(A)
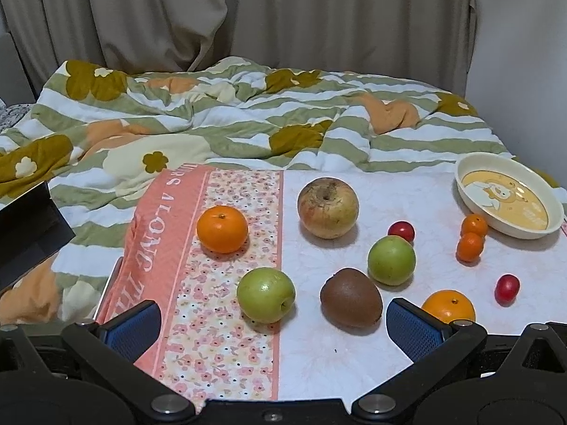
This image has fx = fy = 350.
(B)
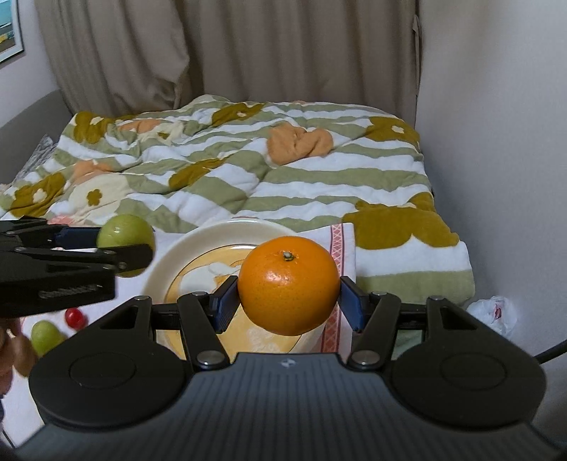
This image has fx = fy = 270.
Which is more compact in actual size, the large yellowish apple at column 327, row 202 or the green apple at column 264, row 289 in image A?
The green apple
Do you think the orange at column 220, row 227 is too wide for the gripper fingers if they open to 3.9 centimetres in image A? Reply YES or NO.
YES
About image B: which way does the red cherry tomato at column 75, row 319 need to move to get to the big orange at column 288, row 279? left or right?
Right
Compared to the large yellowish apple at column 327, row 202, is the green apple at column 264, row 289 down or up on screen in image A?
Down
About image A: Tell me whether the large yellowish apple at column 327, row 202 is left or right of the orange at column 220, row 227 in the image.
Right
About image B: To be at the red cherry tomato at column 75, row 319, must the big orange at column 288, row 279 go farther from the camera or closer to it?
Farther
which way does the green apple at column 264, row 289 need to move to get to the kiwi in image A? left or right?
Right
